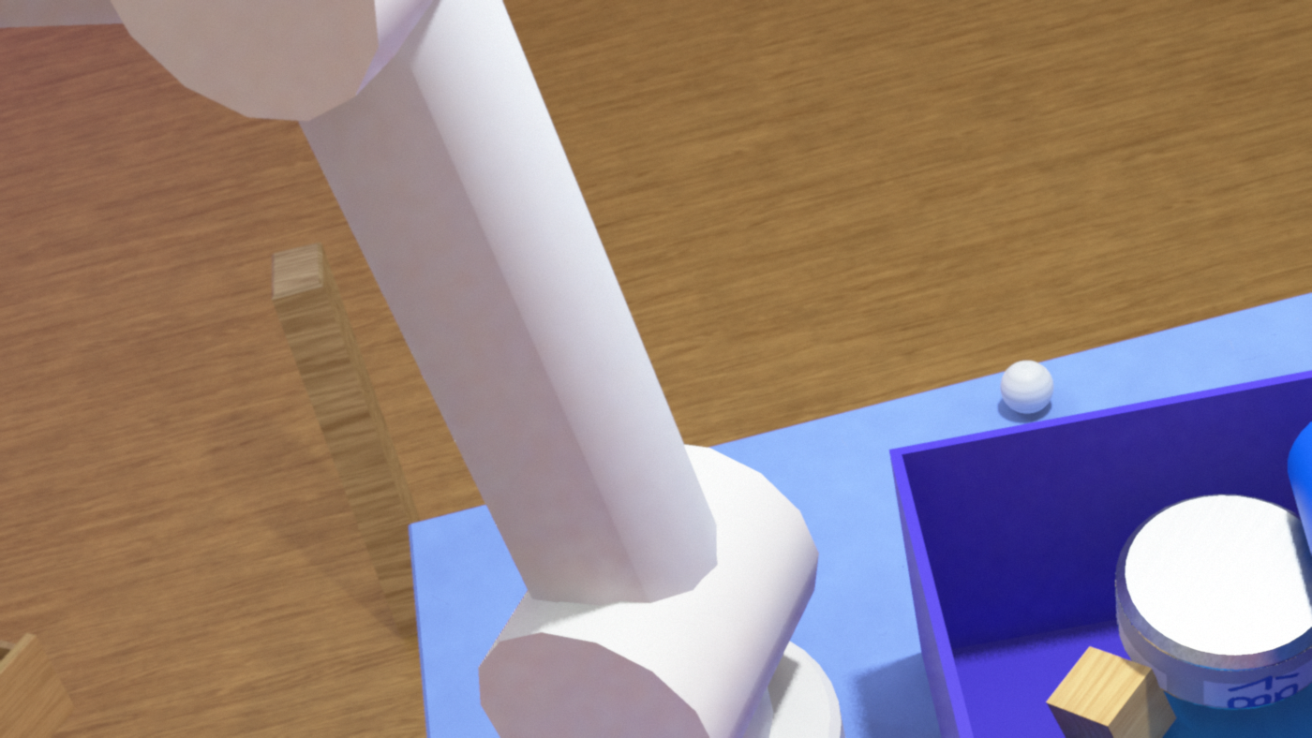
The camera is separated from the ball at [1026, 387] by 38.5 in.
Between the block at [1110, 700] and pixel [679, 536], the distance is 7.1 in.
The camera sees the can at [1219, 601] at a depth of 29.5 in.
